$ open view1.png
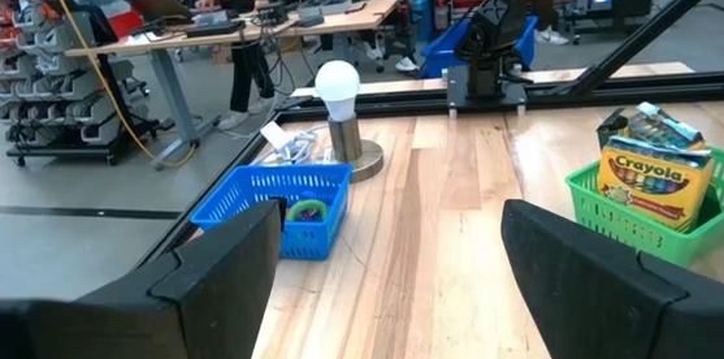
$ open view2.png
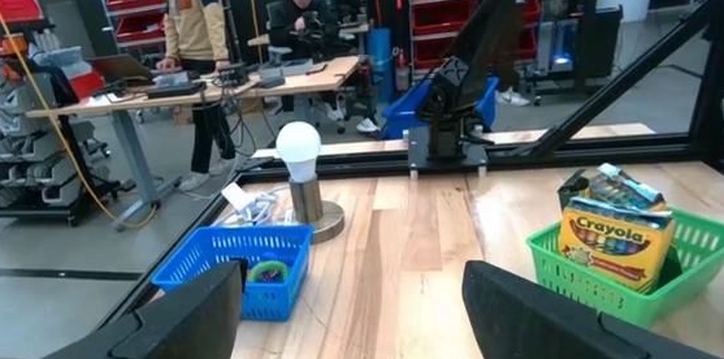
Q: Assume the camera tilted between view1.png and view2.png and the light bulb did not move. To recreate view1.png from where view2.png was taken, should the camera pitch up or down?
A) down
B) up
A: A
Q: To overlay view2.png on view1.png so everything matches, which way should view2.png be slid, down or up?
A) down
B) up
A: B
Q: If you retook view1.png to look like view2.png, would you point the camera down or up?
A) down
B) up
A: B
